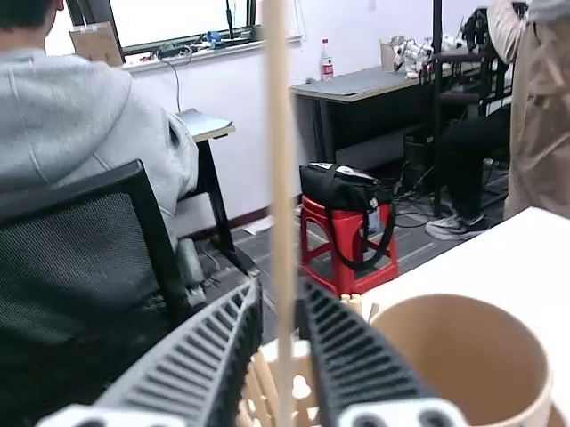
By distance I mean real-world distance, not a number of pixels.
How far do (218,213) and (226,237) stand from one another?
0.133 m

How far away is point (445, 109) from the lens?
2.022 meters

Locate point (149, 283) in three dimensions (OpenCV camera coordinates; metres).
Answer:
(-0.222, 0.113, 0.658)

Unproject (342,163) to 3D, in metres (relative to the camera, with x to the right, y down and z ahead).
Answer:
(0.342, -0.306, 2.394)

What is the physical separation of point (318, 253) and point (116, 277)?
3.851 feet

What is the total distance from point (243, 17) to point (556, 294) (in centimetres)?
214.3

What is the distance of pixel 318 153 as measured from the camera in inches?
92.81

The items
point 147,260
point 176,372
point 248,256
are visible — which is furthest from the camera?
point 248,256

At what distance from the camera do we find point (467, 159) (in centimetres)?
181.0

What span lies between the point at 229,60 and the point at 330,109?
1.925ft

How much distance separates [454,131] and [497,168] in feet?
2.902

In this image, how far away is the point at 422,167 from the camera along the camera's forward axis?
237.5 centimetres

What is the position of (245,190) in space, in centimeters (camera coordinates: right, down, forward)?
(-22.3, -13.3, 225.3)

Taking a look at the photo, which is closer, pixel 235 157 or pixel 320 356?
pixel 320 356

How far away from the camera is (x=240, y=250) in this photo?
202.5 cm

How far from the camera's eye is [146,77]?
1.857 m

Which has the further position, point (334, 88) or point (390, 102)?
point (390, 102)

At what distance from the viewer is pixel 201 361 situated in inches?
3.63

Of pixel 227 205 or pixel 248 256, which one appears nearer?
pixel 248 256

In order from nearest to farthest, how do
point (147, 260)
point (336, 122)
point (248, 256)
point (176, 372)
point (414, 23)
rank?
point (176, 372) < point (147, 260) < point (248, 256) < point (336, 122) < point (414, 23)

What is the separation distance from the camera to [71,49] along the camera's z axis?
1827 mm

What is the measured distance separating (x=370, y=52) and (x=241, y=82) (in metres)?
0.872

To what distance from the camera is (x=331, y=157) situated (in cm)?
224.3
